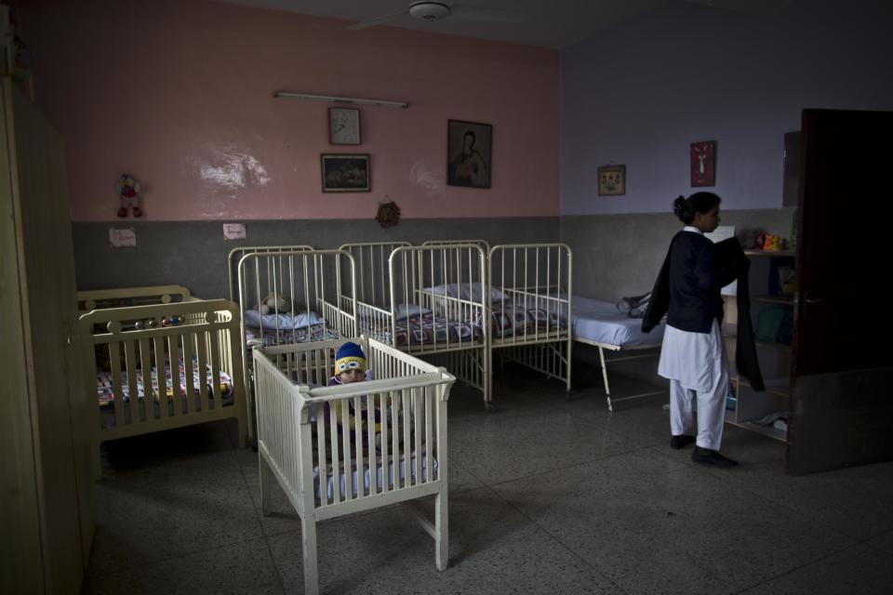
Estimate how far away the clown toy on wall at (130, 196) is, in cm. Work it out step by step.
Edge pixels: (130, 173), (129, 217)
True size ~ 32.8 cm
Apparent size = sqrt((130 - 129)**2 + (217 - 173)**2) = 44 px
Focal length ~ 600 px
Depth = focal length * true size / apparent size = 600 * 32.8 / 44 = 447.3 cm
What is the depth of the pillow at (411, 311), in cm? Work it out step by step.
Edge pixels: (395, 314), (431, 310)
True size ~ 28.5 cm
Apparent size = sqrt((431 - 395)**2 + (314 - 310)**2) = 36 px
Depth = focal length * true size / apparent size = 600 * 28.5 / 36 = 475.0 cm
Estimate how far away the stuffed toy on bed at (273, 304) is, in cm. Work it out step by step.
Edge pixels: (258, 305), (291, 302)
True size ~ 26.8 cm
Apparent size = sqrt((291 - 258)**2 + (305 - 302)**2) = 33 px
Depth = focal length * true size / apparent size = 600 * 26.8 / 33 = 487.3 cm
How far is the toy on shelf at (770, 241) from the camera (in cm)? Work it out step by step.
Edge pixels: (757, 241), (786, 245)
True size ~ 18.4 cm
Apparent size = sqrt((786 - 757)**2 + (245 - 241)**2) = 29 px
Depth = focal length * true size / apparent size = 600 * 18.4 / 29 = 380.7 cm
